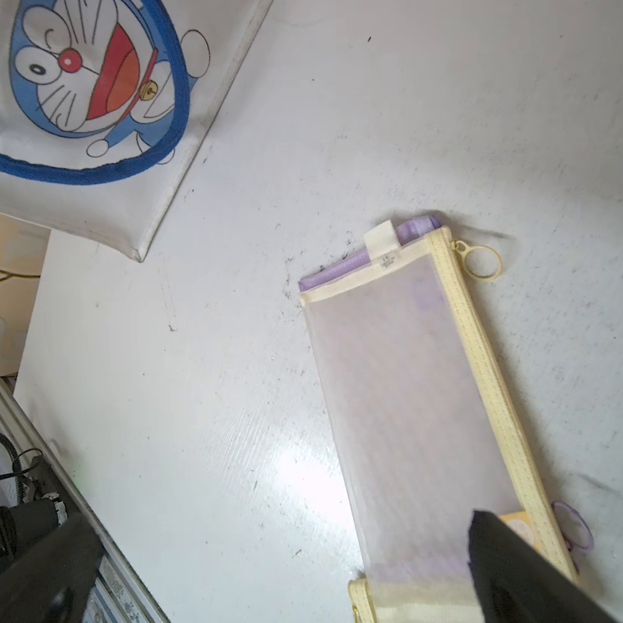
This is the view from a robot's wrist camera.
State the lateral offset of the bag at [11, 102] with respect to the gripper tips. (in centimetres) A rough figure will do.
left 19 cm
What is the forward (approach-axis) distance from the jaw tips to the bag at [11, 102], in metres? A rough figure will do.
0.24 m
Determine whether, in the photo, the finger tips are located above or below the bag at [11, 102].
below
